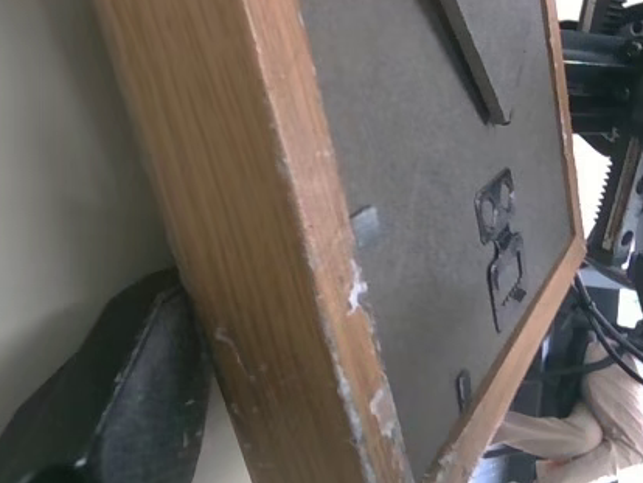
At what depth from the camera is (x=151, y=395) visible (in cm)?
6.9

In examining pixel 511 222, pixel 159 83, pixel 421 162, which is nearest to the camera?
pixel 159 83

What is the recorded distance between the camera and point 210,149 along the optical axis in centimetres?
6.9

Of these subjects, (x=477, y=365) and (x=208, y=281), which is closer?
(x=208, y=281)

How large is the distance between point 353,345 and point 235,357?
0.016 metres

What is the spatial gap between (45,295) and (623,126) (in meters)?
0.190

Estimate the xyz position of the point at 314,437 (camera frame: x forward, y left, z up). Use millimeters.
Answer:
(77, 1, -25)

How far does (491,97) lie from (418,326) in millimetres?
57

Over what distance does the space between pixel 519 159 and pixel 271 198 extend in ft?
0.325

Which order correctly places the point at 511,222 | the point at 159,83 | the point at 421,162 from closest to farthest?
the point at 159,83 → the point at 421,162 → the point at 511,222

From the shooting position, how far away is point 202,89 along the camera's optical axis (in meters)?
0.067

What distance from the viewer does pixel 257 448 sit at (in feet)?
0.276

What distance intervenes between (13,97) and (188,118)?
2.8 cm

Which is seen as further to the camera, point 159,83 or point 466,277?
point 466,277

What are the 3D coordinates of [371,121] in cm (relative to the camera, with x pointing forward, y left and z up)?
(9.2, -0.8, 1.8)

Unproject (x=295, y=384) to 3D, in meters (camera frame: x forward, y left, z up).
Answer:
(0.075, 0.003, -0.017)

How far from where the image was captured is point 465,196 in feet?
0.396

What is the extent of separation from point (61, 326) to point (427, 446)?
60 mm

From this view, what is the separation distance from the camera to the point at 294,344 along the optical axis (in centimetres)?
7.3

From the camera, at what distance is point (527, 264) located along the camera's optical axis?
0.156 m

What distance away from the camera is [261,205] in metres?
0.069

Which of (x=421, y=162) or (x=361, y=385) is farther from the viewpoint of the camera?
(x=421, y=162)

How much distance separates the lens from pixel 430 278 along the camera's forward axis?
0.106 meters
